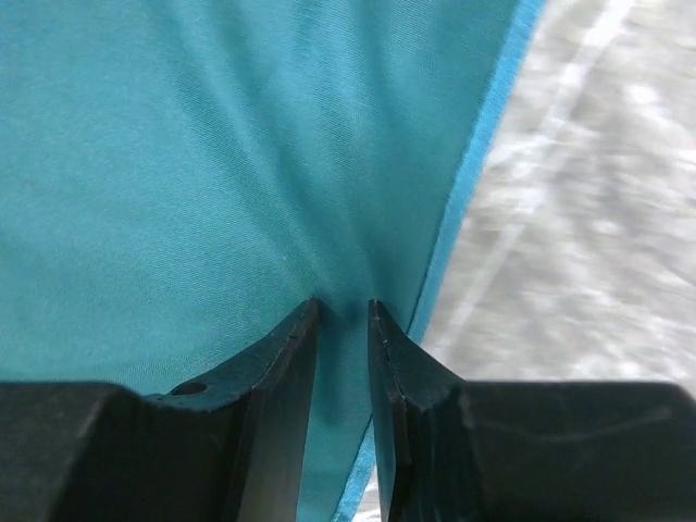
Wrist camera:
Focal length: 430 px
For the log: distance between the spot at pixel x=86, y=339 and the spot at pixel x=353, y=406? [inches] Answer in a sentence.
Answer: The vector from the spot at pixel x=86, y=339 to the spot at pixel x=353, y=406 has a length of 3.8 in.
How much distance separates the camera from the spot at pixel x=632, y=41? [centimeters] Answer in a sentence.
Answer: The spot at pixel x=632, y=41 sits 14.7 cm from the camera.
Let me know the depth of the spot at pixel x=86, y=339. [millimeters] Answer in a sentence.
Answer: The spot at pixel x=86, y=339 lies at roughly 141 mm from the camera.
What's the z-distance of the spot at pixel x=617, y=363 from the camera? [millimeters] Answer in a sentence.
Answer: The estimated depth of the spot at pixel x=617, y=363 from the camera is 183 mm.
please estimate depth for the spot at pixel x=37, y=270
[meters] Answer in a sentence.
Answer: Looking through the camera, the spot at pixel x=37, y=270 is about 0.132 m away.
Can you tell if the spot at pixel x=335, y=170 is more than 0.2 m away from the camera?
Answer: No.
